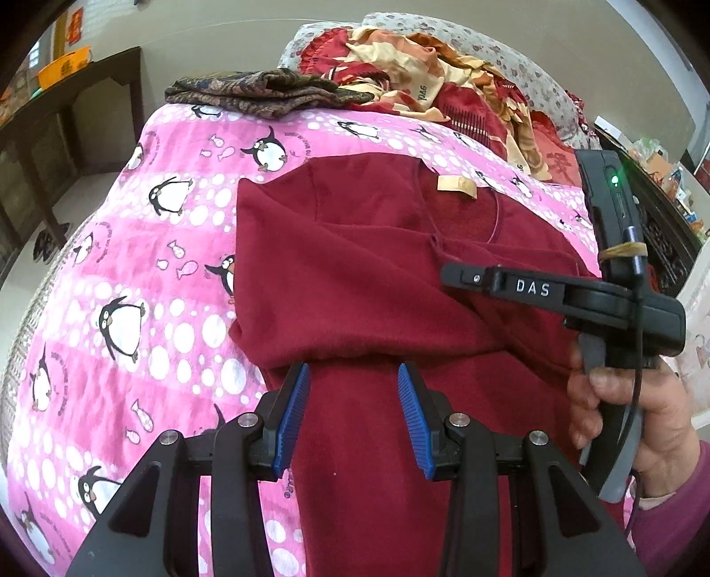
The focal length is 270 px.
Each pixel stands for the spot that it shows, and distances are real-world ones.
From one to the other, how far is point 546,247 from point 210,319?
36.3cm

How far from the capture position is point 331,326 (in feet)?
0.56

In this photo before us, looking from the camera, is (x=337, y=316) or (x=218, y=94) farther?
(x=218, y=94)

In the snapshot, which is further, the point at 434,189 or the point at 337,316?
the point at 434,189

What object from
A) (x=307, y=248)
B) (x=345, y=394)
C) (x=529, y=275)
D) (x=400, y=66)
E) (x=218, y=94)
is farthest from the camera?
(x=400, y=66)

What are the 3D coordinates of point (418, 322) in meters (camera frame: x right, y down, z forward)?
(0.044, 0.017, 0.187)

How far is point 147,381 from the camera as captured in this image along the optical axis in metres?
0.15

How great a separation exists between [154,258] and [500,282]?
0.27 metres

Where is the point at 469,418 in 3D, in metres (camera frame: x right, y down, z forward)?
(0.036, 0.038, 0.075)

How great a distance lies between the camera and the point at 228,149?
0.24m

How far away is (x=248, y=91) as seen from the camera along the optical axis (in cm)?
20.9

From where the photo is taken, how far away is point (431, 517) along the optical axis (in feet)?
0.43

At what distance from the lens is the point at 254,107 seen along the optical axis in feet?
0.75

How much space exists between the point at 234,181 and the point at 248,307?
15.0 cm

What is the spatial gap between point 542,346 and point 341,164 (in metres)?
0.25

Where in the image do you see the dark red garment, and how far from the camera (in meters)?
[355, 275], 0.191 meters

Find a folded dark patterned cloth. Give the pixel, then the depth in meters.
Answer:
(257, 90), 0.209 meters

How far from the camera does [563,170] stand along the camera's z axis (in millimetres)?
652

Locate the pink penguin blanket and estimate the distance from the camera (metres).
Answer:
(147, 275), 0.183 metres

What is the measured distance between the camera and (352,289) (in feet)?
0.61
